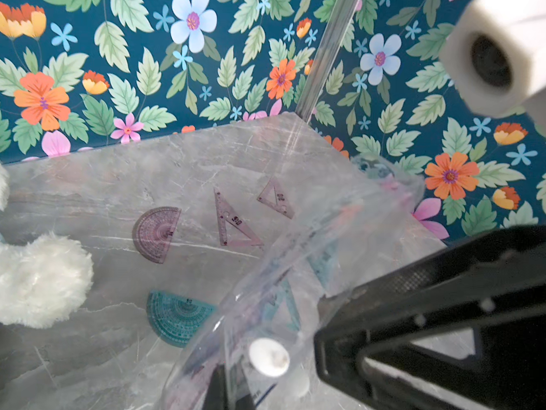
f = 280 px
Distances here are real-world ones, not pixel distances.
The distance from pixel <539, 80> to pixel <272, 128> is 60.3 cm.
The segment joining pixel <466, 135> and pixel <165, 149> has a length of 56.6 cm.
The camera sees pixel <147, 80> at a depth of 47.6 cm.
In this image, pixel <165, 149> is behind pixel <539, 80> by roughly 41.7 cm.
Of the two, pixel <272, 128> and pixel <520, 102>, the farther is pixel <272, 128>.
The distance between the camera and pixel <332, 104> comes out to 76.1 cm.
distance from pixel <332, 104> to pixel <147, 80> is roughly 46.9 cm
